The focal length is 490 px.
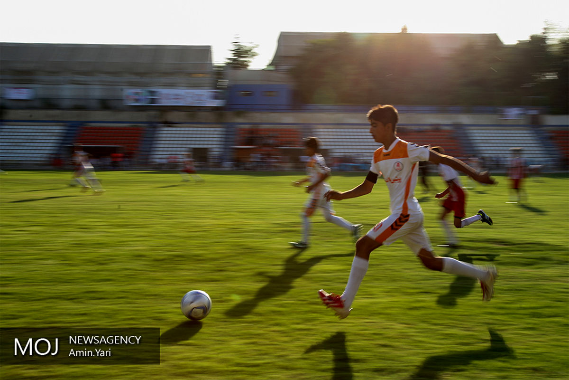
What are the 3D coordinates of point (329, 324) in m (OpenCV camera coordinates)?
(0.47, 1.40, 5.09)

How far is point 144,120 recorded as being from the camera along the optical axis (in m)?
47.2

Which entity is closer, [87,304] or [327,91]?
[87,304]

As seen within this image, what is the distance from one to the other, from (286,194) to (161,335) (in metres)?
14.8

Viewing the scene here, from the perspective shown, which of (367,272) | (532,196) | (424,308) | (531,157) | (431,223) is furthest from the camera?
(531,157)

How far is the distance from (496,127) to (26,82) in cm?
4821

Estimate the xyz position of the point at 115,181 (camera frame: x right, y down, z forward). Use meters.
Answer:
(-8.94, -0.44, 25.75)

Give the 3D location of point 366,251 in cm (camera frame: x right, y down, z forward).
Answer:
(84, 63, 495)

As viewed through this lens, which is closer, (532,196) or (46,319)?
(46,319)

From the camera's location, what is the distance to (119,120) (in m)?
46.9

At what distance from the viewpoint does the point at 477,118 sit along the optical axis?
46.7m

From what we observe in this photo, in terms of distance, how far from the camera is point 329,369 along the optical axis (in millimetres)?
4070

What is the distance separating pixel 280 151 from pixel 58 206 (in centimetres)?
2876

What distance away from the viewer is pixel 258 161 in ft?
131

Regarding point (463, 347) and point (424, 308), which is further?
point (424, 308)

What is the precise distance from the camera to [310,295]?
239 inches

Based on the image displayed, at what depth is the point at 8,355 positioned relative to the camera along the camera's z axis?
4.29 m

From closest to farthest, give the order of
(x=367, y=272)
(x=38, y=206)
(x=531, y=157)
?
(x=367, y=272)
(x=38, y=206)
(x=531, y=157)

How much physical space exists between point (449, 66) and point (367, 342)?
5790cm

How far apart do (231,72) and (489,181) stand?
171 feet

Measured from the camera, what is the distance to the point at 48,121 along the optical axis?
4644 cm

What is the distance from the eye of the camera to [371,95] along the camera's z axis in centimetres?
5591

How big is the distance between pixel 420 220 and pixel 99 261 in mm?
5087
